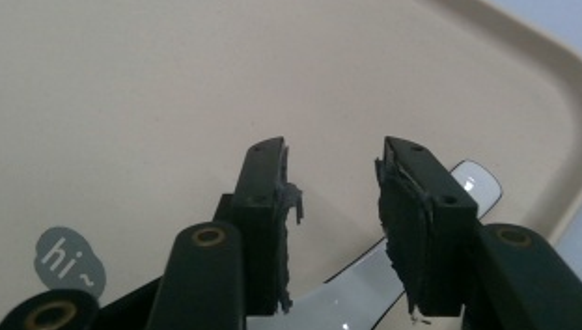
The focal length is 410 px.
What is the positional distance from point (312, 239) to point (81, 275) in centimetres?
8.0

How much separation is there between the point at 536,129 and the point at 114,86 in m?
0.17

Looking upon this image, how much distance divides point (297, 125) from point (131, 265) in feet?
0.25

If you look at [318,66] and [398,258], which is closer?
[398,258]

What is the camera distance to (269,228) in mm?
76

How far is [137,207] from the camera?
5.84 inches

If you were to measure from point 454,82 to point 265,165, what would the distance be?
0.340ft

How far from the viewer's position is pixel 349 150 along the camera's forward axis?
0.15m

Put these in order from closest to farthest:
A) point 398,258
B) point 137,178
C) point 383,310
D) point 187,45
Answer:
point 398,258 < point 383,310 < point 137,178 < point 187,45

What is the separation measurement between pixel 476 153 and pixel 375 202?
0.139 ft

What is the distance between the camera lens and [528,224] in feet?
0.45

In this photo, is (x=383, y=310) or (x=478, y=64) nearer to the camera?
(x=383, y=310)

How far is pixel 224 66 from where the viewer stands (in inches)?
6.68

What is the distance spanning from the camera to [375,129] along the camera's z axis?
0.15 meters

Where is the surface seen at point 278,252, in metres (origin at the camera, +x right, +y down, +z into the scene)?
(-0.002, 0.017, 0.078)

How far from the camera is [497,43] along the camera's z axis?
16.3 centimetres

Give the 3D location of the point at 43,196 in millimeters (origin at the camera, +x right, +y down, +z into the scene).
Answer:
(-92, 12, 153)

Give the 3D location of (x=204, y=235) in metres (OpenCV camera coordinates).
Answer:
(-0.016, 0.013, 0.074)

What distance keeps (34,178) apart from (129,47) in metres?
0.07

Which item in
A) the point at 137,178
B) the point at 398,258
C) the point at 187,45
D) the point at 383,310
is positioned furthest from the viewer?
the point at 187,45

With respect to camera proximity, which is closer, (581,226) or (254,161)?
(254,161)

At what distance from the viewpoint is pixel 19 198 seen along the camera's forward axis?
0.15 meters

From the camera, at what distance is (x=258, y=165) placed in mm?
92
